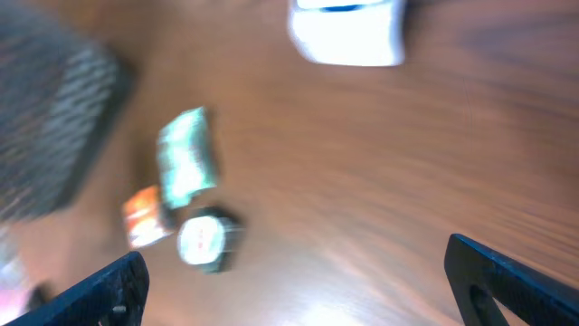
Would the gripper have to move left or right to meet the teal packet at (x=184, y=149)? left
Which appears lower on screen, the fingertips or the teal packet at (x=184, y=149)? the fingertips
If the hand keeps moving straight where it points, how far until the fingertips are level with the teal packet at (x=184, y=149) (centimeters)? 30.0
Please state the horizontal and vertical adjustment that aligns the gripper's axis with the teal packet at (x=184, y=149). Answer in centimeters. left: 14.3; down: 8.1
